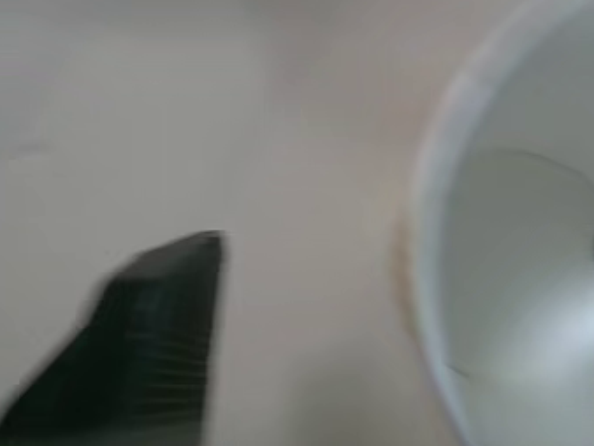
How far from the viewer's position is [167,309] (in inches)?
3.12

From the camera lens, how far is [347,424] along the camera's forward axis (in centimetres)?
13.4

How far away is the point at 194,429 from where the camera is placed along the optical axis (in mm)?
78

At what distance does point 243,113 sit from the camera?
0.159 metres

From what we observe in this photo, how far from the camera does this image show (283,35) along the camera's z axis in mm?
161

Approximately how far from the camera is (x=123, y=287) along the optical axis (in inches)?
3.04
